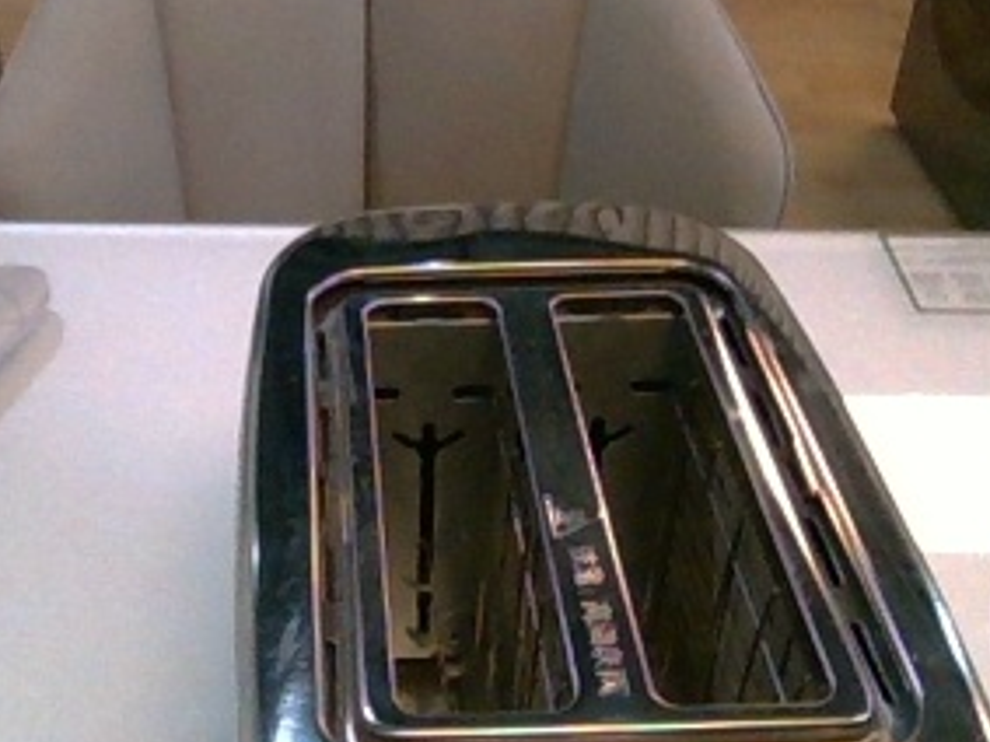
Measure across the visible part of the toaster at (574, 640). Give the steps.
True size: about 15.1 cm
Edges: (243, 640), (956, 640)
Apparent size = 956 - 243 = 713 px
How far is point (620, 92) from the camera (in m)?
0.881
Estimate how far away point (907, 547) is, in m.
0.318
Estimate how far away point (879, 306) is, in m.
0.717
